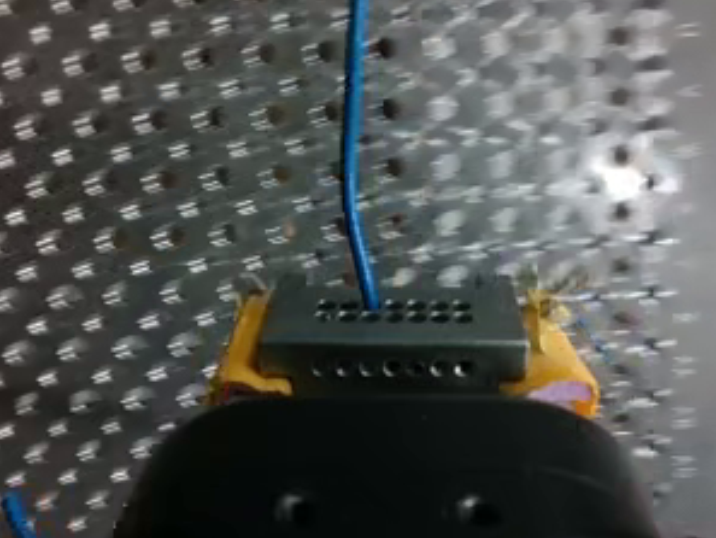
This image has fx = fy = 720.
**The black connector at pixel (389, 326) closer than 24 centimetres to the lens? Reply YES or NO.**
YES

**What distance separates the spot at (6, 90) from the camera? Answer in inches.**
Roughly 9.9 inches.

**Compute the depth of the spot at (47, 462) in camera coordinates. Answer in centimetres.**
I'd estimate 27.9 centimetres.

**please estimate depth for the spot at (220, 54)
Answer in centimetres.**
24.7 centimetres, roughly.

